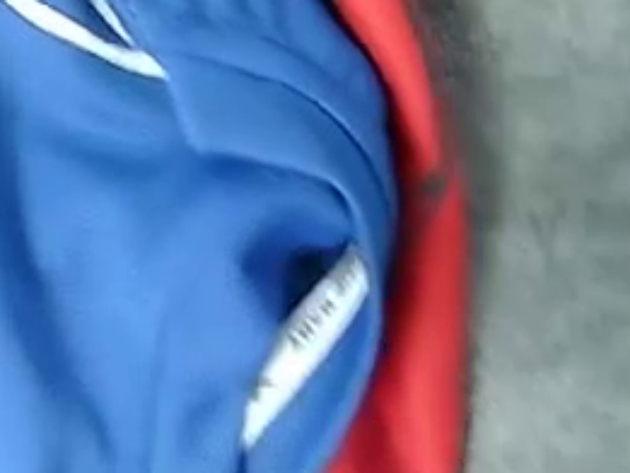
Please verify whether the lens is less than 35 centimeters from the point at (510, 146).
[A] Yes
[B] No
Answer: A
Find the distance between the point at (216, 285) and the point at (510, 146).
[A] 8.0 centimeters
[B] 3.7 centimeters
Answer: A
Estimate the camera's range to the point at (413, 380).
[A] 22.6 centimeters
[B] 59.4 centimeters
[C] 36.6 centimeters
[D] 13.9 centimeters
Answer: A
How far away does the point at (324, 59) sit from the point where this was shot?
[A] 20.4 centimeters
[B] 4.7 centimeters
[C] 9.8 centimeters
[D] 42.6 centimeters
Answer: A
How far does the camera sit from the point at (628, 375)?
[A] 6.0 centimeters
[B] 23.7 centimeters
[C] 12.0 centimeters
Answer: B
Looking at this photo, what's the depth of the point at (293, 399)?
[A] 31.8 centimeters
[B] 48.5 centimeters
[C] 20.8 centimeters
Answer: C
